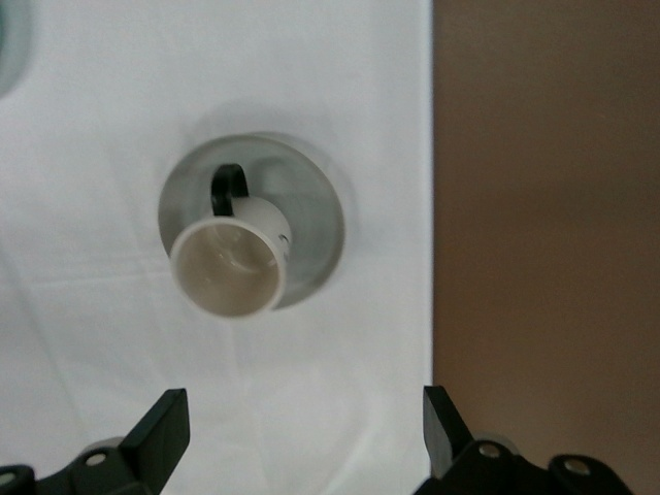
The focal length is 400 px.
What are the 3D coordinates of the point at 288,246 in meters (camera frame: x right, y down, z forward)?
(-0.042, -0.002, 0.382)

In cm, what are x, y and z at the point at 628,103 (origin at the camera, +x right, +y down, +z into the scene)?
(26.3, -12.9, 35.1)

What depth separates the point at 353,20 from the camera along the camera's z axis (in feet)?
1.090

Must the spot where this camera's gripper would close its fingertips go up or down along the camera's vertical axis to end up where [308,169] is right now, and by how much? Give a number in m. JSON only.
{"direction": "up", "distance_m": 0.135}

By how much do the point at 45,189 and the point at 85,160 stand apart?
2.21 inches

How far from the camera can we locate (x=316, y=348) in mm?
464

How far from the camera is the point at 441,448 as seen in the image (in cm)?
12.3

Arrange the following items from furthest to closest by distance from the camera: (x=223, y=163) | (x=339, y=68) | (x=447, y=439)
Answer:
(x=223, y=163) → (x=339, y=68) → (x=447, y=439)

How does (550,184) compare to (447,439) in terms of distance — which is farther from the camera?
(550,184)

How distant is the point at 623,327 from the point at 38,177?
64.0 centimetres

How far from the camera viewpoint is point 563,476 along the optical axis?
92 millimetres

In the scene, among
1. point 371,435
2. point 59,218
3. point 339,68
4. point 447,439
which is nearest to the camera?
point 447,439

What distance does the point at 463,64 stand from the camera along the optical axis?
1.126 ft

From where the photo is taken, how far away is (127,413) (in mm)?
516

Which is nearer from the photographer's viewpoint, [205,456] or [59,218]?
[59,218]

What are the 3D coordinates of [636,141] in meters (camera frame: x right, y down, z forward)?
(0.280, -0.099, 0.363)

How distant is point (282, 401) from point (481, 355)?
0.248m

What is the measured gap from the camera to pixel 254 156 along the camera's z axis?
0.374m

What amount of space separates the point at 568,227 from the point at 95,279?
1.655 feet

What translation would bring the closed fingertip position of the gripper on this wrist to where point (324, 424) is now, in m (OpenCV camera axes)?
(0.000, 0.165, 0.346)

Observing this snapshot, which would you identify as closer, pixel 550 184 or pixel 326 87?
pixel 326 87

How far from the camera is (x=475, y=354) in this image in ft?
1.514

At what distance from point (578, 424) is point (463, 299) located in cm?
24.4

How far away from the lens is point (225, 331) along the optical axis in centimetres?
46.0

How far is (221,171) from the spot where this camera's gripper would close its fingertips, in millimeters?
217

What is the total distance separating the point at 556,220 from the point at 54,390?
2.050 feet

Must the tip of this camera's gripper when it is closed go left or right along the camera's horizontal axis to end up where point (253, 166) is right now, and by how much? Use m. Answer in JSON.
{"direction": "left", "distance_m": 0.065}
